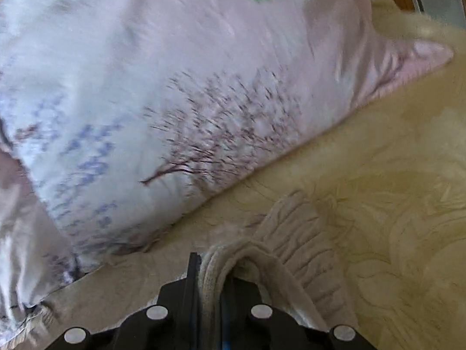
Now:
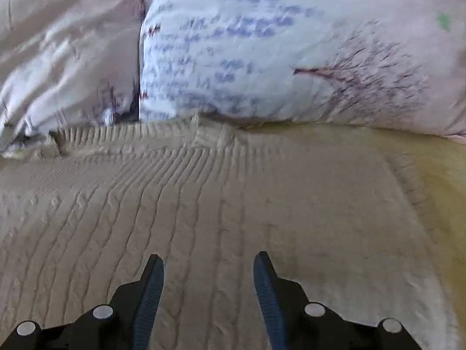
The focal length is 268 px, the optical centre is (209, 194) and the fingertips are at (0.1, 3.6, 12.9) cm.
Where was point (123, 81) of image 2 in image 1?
[60, 247]
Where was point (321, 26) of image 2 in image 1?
[134, 127]
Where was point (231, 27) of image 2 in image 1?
[80, 179]
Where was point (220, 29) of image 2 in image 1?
[76, 184]
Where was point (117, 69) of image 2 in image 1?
[50, 242]
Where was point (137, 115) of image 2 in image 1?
[81, 270]
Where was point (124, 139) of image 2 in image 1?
[85, 291]
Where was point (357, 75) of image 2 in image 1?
[197, 144]
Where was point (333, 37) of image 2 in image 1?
[151, 129]
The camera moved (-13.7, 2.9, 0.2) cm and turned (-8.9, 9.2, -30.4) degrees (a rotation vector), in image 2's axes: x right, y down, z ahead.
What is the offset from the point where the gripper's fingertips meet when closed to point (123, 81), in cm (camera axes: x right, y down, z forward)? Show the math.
Same point in image 1: (60, 247)
Lens distortion: too large to triangulate
Estimated depth ≈ 25.9 cm
Right of the camera ≈ -9.3 cm
Down from the camera ≈ -12.1 cm
Offset = (right, down, depth) − fingertips = (-9.3, -12.1, 25.9) − (0.1, 3.6, 12.9) = (-9.4, -15.7, 13.0) cm
Between the fingers? no
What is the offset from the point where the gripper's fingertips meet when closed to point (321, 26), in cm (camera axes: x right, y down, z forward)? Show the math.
Same point in image 1: (134, 127)
Lens distortion: too large to triangulate
Estimated depth ≈ 17.4 cm
Right of the camera ≈ 9.2 cm
Down from the camera ≈ -13.7 cm
Offset = (right, down, depth) − fingertips = (9.2, -13.7, 17.4) − (0.1, 3.6, 12.9) = (9.1, -17.3, 4.5) cm
Between the fingers? no
